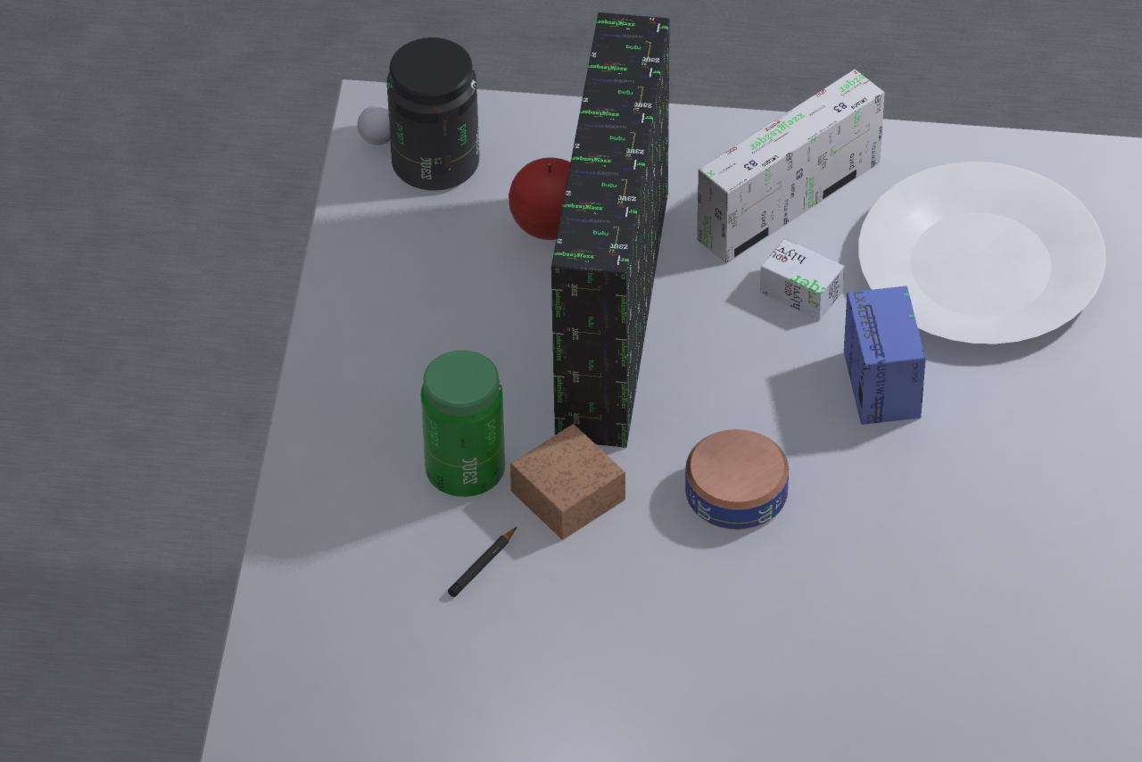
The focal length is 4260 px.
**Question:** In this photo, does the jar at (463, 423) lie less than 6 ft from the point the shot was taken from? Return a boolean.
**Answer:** False

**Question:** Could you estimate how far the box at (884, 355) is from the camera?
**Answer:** 11.6 ft

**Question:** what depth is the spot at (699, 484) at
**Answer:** 11.4 ft

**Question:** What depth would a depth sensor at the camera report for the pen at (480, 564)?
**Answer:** 11.4 ft

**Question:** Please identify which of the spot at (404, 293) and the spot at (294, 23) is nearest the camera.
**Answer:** The spot at (404, 293)

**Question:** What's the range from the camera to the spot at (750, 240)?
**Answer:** 12.1 ft

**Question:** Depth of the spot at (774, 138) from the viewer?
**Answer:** 12.0 ft

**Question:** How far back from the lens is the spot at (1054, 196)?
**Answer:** 12.2 ft

